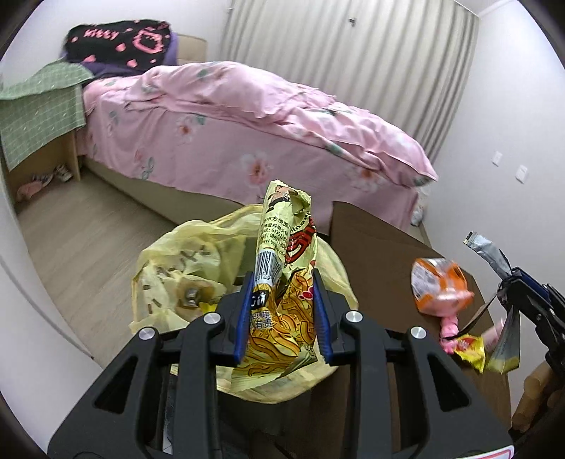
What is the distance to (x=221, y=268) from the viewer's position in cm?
29.5

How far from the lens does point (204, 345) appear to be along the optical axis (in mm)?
61

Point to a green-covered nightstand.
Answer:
(39,106)

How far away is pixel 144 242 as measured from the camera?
831 millimetres

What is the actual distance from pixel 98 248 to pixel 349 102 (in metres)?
2.389

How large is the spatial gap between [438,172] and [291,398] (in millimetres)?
2291

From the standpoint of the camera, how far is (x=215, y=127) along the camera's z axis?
0.618 m

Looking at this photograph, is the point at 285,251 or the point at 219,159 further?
the point at 219,159

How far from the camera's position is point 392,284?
31.4 centimetres

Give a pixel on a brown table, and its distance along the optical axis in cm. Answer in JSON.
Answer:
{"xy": [375, 239], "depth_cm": 40.4}

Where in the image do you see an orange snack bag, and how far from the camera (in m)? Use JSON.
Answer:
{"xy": [441, 286], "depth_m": 0.310}

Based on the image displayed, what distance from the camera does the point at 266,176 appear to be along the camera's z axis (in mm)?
647

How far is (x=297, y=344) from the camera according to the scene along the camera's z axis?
93 millimetres

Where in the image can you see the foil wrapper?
(487, 250)

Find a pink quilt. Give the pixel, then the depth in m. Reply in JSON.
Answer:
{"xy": [247, 117], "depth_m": 0.549}

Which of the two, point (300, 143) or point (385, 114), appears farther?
point (385, 114)

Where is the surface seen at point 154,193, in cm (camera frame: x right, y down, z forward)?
(-57.4, -14.7, 86.5)

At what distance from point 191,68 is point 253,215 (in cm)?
63.1

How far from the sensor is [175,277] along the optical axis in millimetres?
211

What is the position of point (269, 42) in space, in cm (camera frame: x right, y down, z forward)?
(-11.1, -203.6, 178.1)

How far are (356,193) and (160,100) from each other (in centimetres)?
77.1

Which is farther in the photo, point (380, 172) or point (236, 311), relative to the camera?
point (380, 172)

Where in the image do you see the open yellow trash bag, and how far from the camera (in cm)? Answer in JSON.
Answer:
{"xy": [176, 269], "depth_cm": 23.1}
